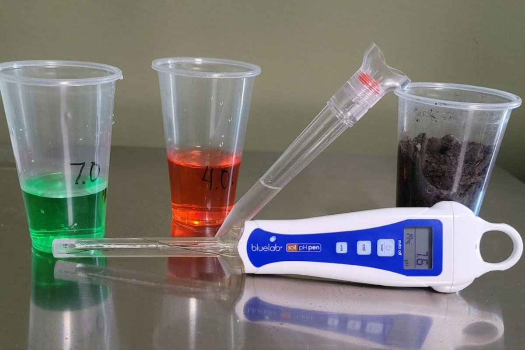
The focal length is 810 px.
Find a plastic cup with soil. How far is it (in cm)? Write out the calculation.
Position in the image: (449, 141)
Edge pixels: (418, 205), (474, 87)
Apparent span = √((474 − 418)² + (205 − 87)²) = 131 px
Physical span ≈ 8.2 cm
Depth = focal length × physical span ÷ apparent span = 810 × 8.2 ÷ 131 = 50.7 cm
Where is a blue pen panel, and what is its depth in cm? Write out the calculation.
Position in the image: (358, 247)
Edge pixels: (246, 247), (441, 247)
Apparent span = 441 − 246 = 195 px
Physical span ≈ 11.1 cm
Depth = focal length × physical span ÷ apparent span = 810 × 11.1 ÷ 195 = 46.1 cm
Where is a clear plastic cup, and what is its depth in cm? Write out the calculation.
Position in the image: (204, 133)
Edge pixels: (202, 225), (207, 58)
Apparent span = √((207 − 202)² + (225 − 58)²) = 167 px
Physical span ≈ 10.6 cm
Depth = focal length × physical span ÷ apparent span = 810 × 10.6 ÷ 167 = 51.4 cm
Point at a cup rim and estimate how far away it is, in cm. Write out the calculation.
Position in the image: (459, 104)
Edge pixels: (393, 91), (520, 102)
Apparent span = √((520 − 393)² + (102 − 91)²) = 127 px
Physical span ≈ 7.9 cm
Depth = focal length × physical span ÷ apparent span = 810 × 7.9 ÷ 127 = 50.4 cm
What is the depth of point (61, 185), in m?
0.475
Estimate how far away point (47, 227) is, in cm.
48.4
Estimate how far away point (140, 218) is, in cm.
55.2
